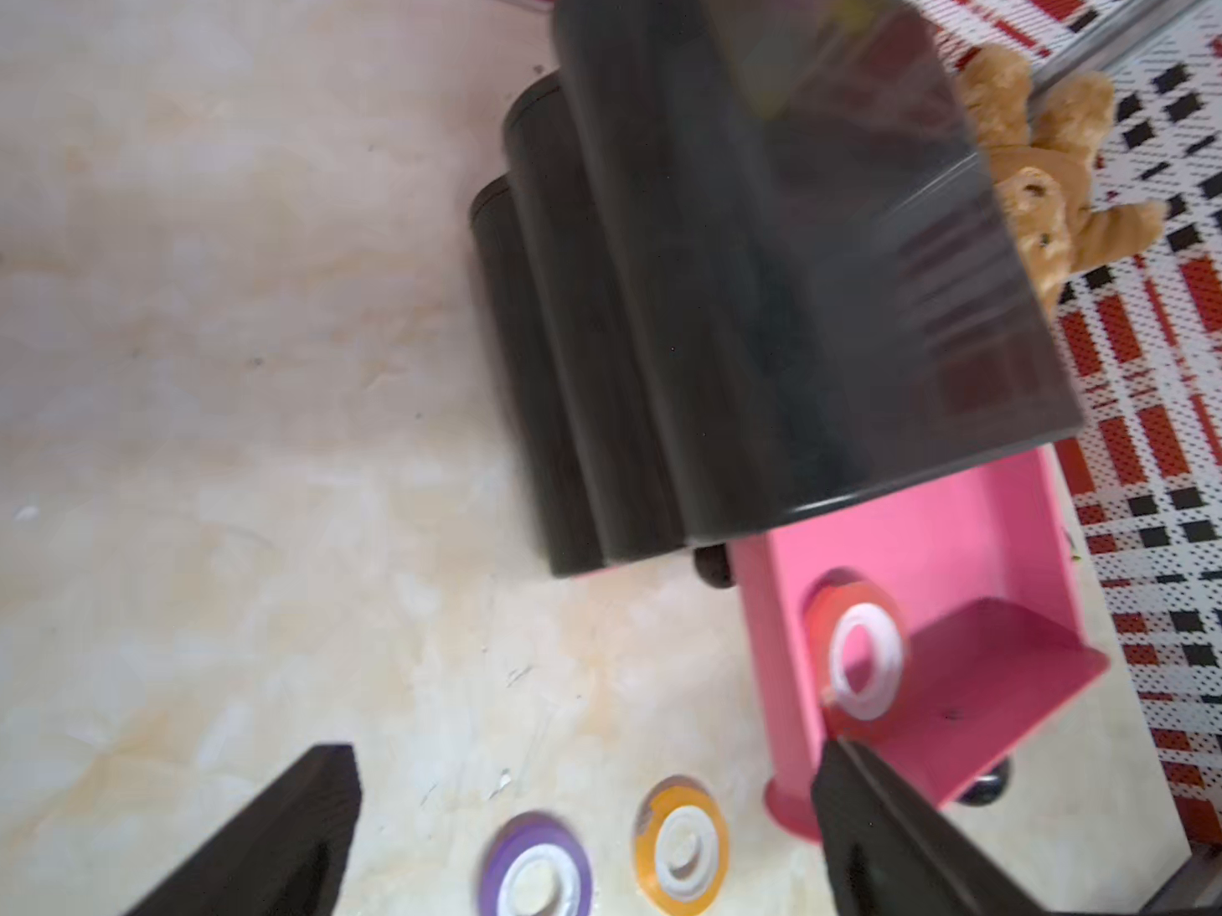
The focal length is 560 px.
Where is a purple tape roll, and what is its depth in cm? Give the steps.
Pixel: (538, 838)
Endpoints: (479, 887), (590, 887)
Span in the image = 590 - 479 = 111 px
Physical span ~ 5.3 cm
Depth = focal length * physical span / span in the image = 560 * 5.3 / 111 = 26.7 cm
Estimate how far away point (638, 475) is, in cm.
21.1
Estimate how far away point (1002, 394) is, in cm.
19.9
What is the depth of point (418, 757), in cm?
25.4
